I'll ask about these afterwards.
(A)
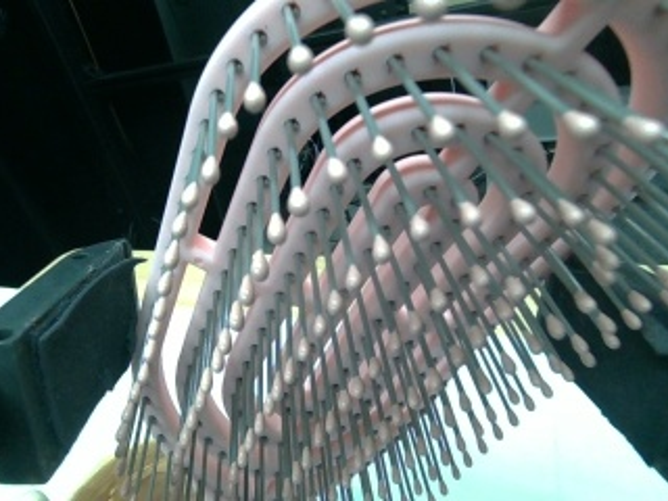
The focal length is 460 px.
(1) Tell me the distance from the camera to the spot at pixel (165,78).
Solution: Roughly 1094 mm from the viewpoint.
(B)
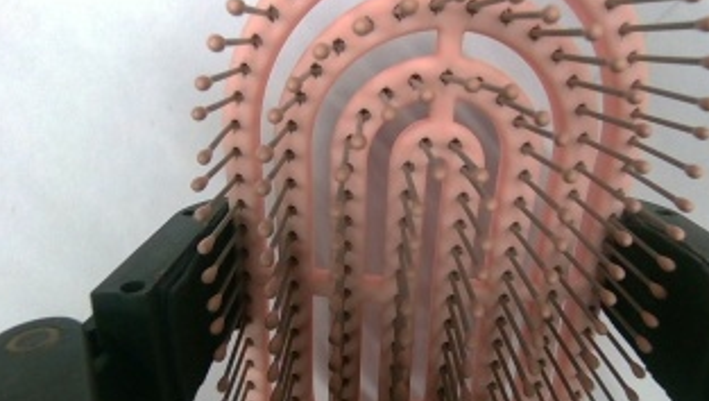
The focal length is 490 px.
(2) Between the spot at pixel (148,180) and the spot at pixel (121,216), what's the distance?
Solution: About 12 mm, straight-line.
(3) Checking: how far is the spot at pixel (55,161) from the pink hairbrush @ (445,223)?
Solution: Around 96 mm.
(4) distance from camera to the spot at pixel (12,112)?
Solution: 119 mm or so.
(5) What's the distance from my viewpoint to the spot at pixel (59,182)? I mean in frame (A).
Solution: It's 1201 mm away.
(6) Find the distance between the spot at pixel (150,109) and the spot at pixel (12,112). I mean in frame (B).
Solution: Best guess: 32 mm.
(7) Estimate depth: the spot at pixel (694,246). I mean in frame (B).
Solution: I'd estimate 69 mm.
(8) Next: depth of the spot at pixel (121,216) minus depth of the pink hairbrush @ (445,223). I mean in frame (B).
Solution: 44 mm more distance.
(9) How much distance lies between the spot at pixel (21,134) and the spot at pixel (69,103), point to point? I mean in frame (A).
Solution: Around 155 mm, point to point.
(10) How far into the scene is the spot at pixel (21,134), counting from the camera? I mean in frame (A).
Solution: Maybe 1098 mm.
